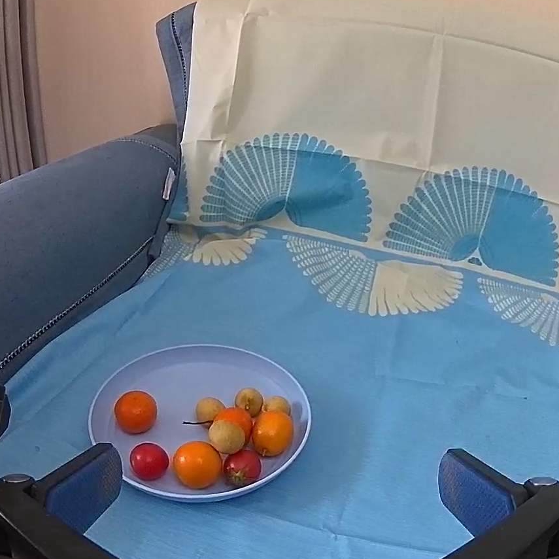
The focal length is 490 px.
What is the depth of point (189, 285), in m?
0.624
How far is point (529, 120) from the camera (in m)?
0.593
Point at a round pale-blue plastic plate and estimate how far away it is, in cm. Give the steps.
Pixel: (175, 376)
Opposite edges: (89, 423), (310, 423)
Apparent size = 310 - 89 = 221 px
Real size ≈ 19.2 cm
Depth = focal length · real size / apparent size = 490 · 19.2 / 221 = 42.6 cm
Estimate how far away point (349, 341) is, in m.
0.549
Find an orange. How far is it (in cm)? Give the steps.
Pixel: (197, 461)
Opposite edges: (181, 446), (212, 483)
Apparent size = √((212 - 181)² + (483 - 446)²) = 48 px
Real size ≈ 3.7 cm
Depth = focal length · real size / apparent size = 490 · 3.7 / 48 = 37.8 cm
